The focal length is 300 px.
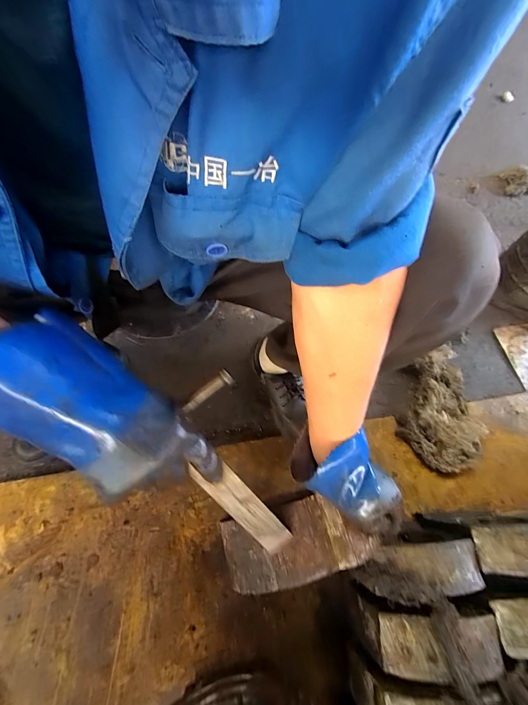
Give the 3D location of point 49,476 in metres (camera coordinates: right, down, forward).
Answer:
(-0.419, 0.242, 0.595)

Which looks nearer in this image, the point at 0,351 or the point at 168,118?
the point at 168,118

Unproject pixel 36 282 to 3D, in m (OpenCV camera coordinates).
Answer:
(-0.195, -0.060, 0.261)

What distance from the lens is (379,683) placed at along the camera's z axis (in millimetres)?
379

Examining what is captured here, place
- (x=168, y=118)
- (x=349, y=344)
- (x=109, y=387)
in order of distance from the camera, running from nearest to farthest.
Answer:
(x=168, y=118) < (x=109, y=387) < (x=349, y=344)

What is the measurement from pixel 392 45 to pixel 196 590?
707 mm

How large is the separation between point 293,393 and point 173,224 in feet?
1.485

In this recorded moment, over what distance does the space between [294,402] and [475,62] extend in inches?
20.89

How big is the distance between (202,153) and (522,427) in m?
0.856

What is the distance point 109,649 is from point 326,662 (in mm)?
353

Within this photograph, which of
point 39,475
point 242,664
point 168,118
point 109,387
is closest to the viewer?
point 168,118

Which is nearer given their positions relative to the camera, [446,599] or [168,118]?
[168,118]

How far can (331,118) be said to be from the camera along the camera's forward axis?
0.561 ft

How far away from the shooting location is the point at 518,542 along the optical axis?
0.431 meters

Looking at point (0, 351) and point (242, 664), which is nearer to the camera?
point (0, 351)

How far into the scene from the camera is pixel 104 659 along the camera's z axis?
1.593 ft

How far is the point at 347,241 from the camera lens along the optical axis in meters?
0.218

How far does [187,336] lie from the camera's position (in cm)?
70.8

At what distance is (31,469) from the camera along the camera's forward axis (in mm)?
605

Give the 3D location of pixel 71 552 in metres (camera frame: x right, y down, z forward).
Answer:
(-0.349, 0.362, 0.550)

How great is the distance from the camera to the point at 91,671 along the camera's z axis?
1.567ft

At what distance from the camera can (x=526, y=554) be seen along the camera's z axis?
42.3 centimetres

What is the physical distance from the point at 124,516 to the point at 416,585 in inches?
19.50
